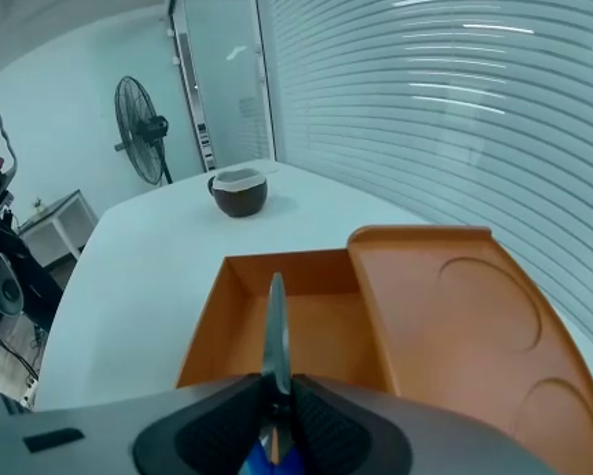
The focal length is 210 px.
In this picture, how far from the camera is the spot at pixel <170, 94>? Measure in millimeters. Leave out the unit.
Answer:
1761
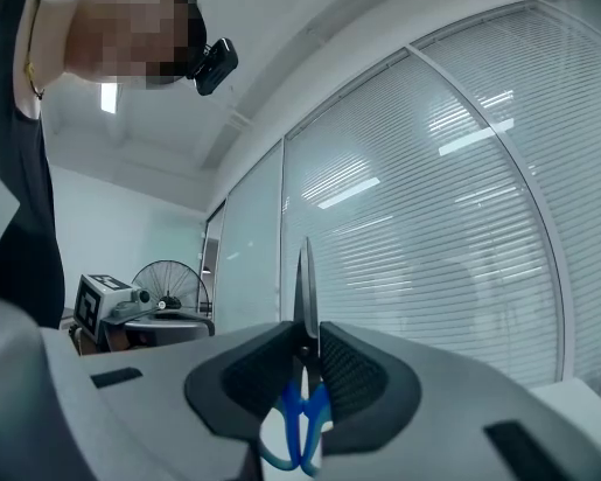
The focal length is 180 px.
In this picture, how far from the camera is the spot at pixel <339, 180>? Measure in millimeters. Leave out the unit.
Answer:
865
